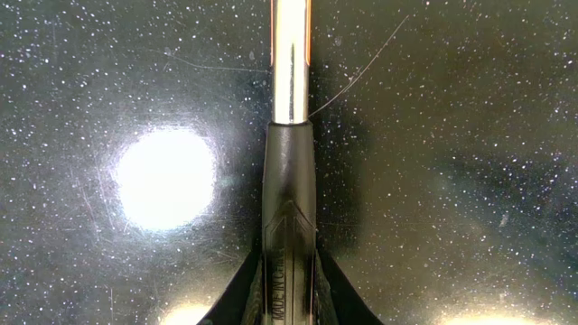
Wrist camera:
Q1. Could you tell me the width of the bright light glare seen at column 165, row 165? Use metres.
A1. 0.030 meters.

Q2. Please report the distance between the lens and the bright light glare seen at column 165, row 165. Use metres.
A2. 0.091 meters.

